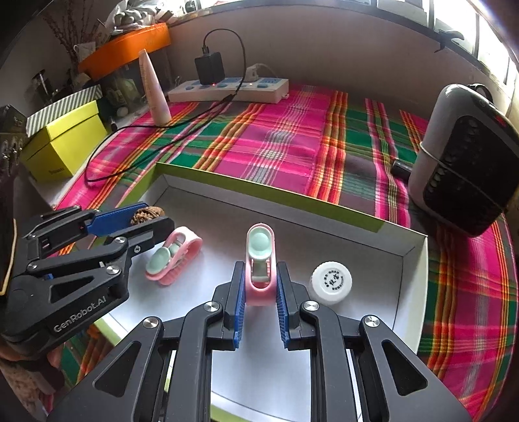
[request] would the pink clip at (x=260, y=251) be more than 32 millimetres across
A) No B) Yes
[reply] A)
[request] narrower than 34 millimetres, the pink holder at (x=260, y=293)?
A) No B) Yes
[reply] B)
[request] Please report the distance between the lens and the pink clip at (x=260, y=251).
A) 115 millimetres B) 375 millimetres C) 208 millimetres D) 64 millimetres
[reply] A)
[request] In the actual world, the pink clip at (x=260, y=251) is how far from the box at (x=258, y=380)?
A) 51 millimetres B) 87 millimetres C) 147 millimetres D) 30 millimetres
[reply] B)
